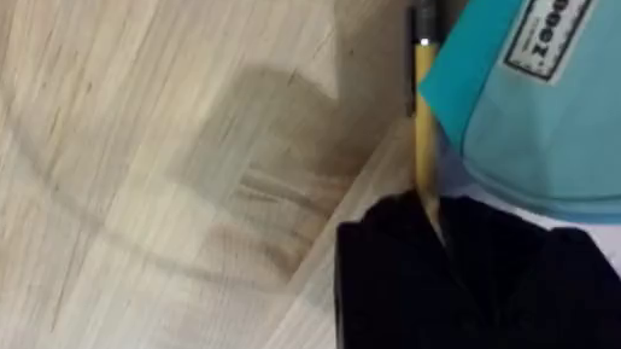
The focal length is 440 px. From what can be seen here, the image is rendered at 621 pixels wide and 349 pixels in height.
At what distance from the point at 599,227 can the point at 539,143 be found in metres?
0.113

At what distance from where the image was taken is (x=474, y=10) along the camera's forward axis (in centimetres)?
15.0

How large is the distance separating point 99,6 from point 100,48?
16 millimetres

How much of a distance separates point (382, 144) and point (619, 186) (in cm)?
9.5

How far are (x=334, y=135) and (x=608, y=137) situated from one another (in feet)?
0.339

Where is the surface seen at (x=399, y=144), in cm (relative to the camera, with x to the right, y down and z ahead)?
(4.0, -1.3, 19.4)

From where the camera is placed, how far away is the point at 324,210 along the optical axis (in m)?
0.207

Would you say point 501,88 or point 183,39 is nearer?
point 501,88

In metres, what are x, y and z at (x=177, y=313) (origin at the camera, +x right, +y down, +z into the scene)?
(-0.068, 0.071, 0.229)

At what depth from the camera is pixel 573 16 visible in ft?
0.411

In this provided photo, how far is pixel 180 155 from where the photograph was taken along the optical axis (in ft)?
0.639

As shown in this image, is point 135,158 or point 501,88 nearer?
point 501,88

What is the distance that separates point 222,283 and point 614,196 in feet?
0.563

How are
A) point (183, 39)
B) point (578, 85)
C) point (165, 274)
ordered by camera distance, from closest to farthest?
point (578, 85) → point (183, 39) → point (165, 274)

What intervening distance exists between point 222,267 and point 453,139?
4.98 inches

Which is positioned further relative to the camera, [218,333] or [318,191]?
[218,333]

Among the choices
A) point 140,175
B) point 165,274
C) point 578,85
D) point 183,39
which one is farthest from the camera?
point 165,274

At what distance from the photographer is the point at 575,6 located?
0.125 metres

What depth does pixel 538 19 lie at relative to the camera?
0.133 metres

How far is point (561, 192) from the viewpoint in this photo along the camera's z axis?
5.13 inches

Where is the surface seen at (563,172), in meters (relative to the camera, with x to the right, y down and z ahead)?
(0.076, -0.001, 0.129)

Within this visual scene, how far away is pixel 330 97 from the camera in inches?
7.30

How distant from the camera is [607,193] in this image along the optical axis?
0.389 ft
